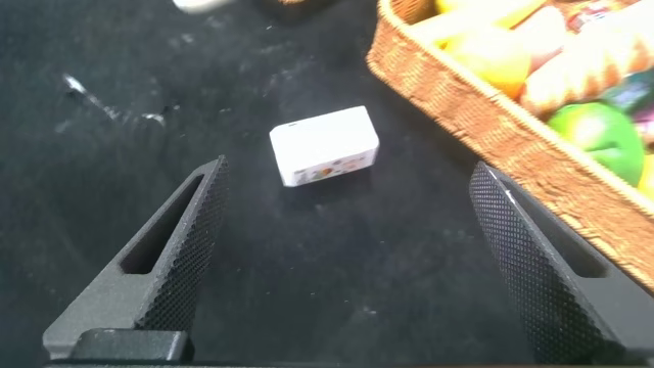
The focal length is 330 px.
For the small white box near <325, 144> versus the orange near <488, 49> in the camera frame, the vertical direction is down.
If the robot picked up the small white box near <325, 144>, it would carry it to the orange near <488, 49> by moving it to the right in the frame.
